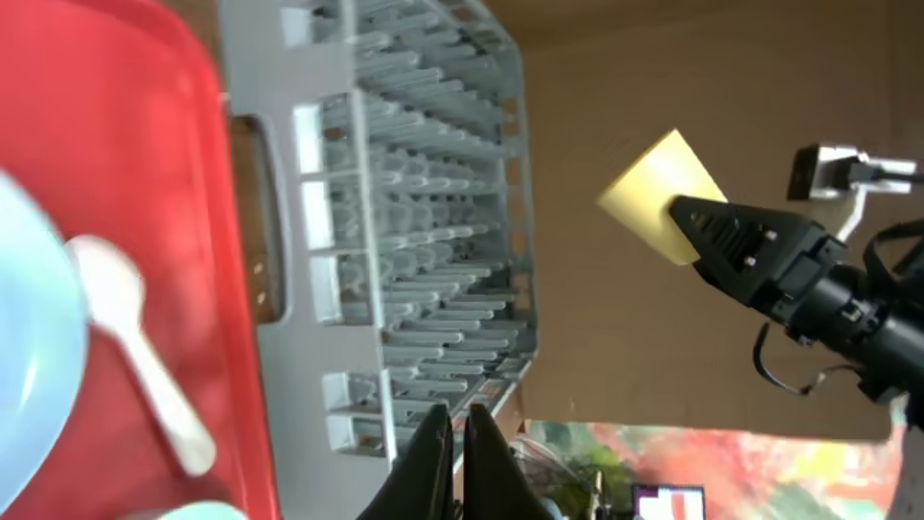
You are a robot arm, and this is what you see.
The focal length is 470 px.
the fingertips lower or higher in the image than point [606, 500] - Higher
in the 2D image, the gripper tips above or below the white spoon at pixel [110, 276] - Below
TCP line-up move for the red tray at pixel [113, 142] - Left 7.5 inches, up 0.8 inches
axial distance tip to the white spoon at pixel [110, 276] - 5.5 inches
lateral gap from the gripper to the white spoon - Left 7.1 inches
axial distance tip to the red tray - 7.3 inches
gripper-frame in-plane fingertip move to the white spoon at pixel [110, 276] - Left 7.1 inches, down 1.6 inches
